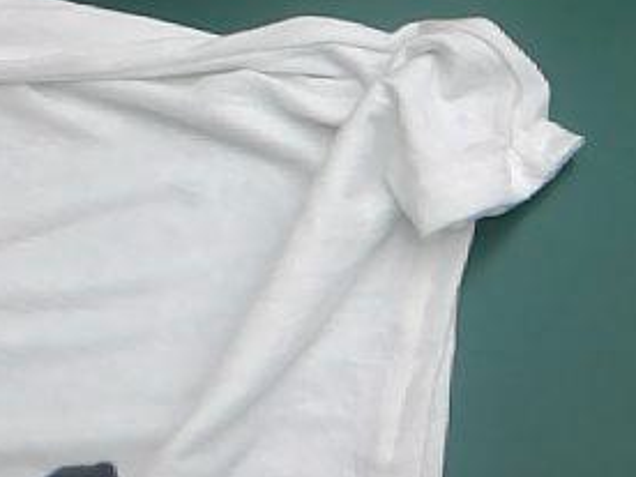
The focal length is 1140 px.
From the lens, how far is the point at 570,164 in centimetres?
44.3

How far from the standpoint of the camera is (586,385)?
0.404 metres

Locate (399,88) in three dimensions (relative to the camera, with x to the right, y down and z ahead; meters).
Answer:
(0.033, -0.061, 0.461)

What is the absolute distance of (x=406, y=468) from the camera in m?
0.395

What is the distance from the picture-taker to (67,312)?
418mm

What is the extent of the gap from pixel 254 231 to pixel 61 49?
116 millimetres

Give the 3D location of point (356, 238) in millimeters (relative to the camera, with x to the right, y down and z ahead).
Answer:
(15, 0, 433)

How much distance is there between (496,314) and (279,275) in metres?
0.082

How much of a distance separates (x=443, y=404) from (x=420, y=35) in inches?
6.21

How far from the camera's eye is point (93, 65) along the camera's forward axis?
0.470m

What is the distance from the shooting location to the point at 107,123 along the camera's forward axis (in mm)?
460

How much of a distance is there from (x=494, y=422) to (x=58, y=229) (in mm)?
176

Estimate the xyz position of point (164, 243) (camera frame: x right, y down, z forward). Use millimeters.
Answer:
(-58, 2, 437)

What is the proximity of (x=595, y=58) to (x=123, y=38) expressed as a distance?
0.195m

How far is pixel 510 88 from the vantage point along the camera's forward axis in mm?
455

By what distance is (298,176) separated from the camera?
0.448 metres

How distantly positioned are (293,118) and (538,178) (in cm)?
10.1

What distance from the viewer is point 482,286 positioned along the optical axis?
1.389 feet
